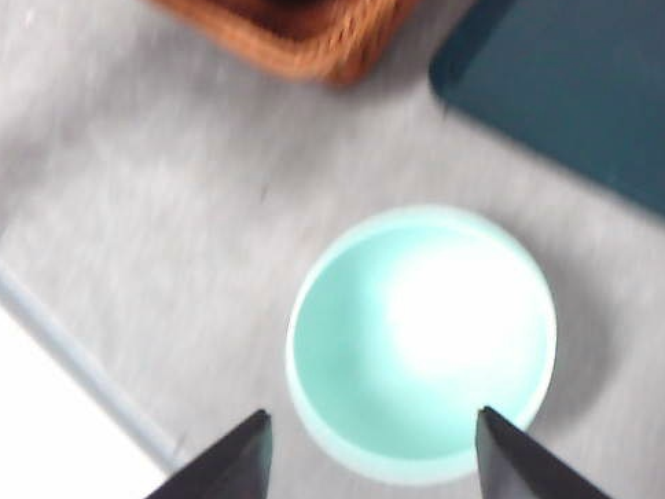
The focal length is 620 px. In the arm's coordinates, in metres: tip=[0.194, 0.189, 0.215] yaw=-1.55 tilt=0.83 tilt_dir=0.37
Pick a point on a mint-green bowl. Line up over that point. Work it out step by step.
Mint-green bowl: pixel (422, 322)
Where the gripper would land: (514, 492)
Offset right in the picture ≈ -0.041 m
Offset up in the picture ≈ 0.087 m
Picture right, in the arm's axes = (cos(yaw), sin(yaw)) = (cos(-1.55), sin(-1.55)) = (0.021, -1.000)
Picture up, in the arm's axes = (-sin(yaw), cos(yaw)) = (1.000, 0.021)
Move = offset right · picture right + offset up · picture up = -0.041 · (0.021, -1.000) + 0.087 · (1.000, 0.021) = (0.086, 0.043) m
Goal = tip + move = (0.194, 0.189) + (0.086, 0.043) = (0.280, 0.232) m
Distance to move = √(0.086² + 0.043²) = 0.096 m
Lined up to begin with (within 0.02 m)? 0.096 ≥ 0.02, so no
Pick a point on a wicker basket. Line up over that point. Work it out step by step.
Wicker basket: pixel (330, 40)
Where the gripper would land: (514, 492)
Offset right in the picture ≈ -0.068 m
Offset up in the picture ≈ 0.225 m
Picture right, in the arm's axes = (cos(yaw), sin(yaw)) = (cos(-1.55), sin(-1.55)) = (0.021, -1.000)
Picture up, in the arm's axes = (-sin(yaw), cos(yaw)) = (1.000, 0.021)
Move = offset right · picture right + offset up · picture up = -0.068 · (0.021, -1.000) + 0.225 · (1.000, 0.021) = (0.224, 0.073) m
Goal = tip + move = (0.194, 0.189) + (0.224, 0.073) = (0.418, 0.262) m
Distance to move = √(0.224² + 0.073²) = 0.236 m
Lined up to begin with (within 0.02 m)? 0.236 ≥ 0.02, so no
